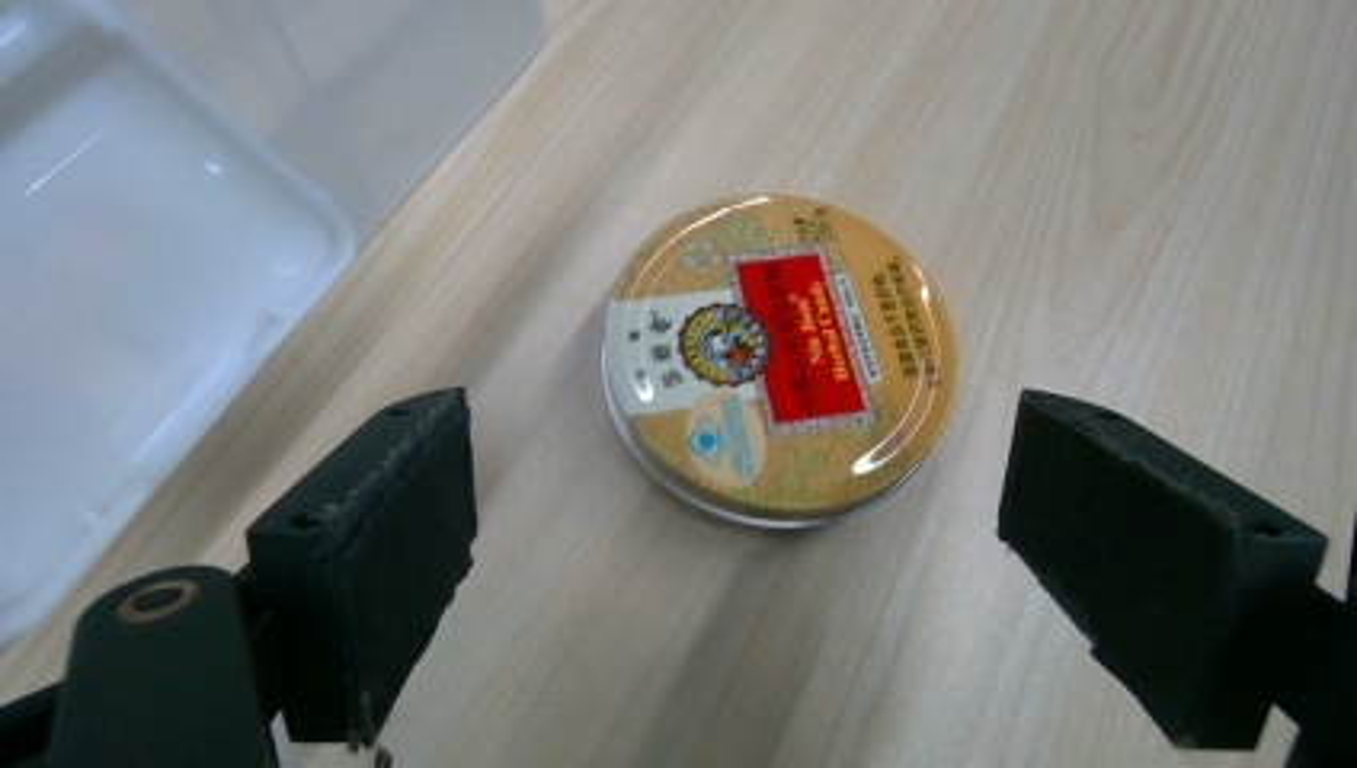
**Any idea how wide the small round gold tin located at (779, 353) is? Answer in centimeters.**
7.0 cm.

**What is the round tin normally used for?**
It is used to hold herbal candy.

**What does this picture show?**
A round gold tin with a red label sits on a light wood-grain surface between two dark gripper fingers, with a pale plastic tray off to the left.

**Tell me the distance from the viewpoint to the small round gold tin located at (779, 353). Answer in centimeters.**
13.6 cm.

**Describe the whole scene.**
A light surface with a wood-grain pattern fills most of the view, and a shiny round tin in gold, white and red lies on it. Two dark gripper fingers reach in from the lower left and lower right, on either side of the tin. In the upper left, past the edge of the surface, there is a whitish, shiny plastic container and a pale floor.

